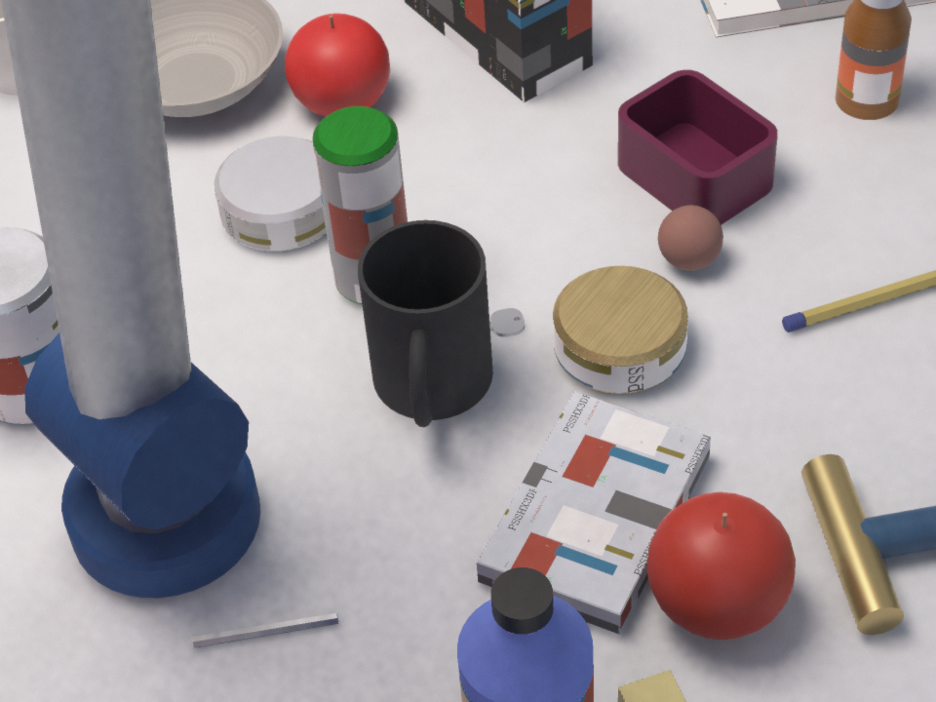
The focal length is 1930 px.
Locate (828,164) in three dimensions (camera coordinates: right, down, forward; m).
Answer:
(0.250, -0.130, 1.336)

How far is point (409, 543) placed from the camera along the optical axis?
114.3 centimetres

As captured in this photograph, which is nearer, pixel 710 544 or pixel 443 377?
pixel 710 544

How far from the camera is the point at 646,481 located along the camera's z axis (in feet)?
3.73

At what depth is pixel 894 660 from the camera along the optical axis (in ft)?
3.52

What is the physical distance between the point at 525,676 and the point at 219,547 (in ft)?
0.82

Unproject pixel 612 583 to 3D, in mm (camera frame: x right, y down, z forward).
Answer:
(82, 132, 1091)

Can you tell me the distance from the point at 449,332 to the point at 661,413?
0.489 feet

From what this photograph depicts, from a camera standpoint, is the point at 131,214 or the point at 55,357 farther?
the point at 55,357

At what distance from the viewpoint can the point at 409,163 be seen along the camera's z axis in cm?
135.9

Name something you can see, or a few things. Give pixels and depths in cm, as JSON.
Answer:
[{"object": "can", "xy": [271, 194], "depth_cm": 129.5}, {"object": "key", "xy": [507, 322], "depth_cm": 125.0}]

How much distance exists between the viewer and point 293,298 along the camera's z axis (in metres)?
1.28

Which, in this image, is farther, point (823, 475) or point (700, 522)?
point (823, 475)

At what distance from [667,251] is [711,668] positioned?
0.991ft

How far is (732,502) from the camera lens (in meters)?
1.06

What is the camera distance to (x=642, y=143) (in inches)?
51.16

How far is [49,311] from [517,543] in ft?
1.03

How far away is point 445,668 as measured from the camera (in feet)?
3.56
